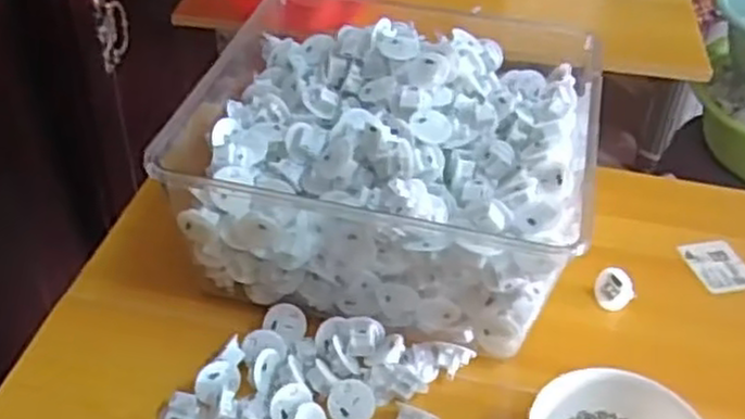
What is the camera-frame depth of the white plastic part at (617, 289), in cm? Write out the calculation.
Edges: (614, 267), (614, 311)
Actual span across the view ≈ 3.7 cm
Span in the image = 311 - 267 = 44 px
Focal length ≈ 800 px
Depth = focal length × actual span / span in the image = 800 × 3.7 / 44 = 67.3 cm
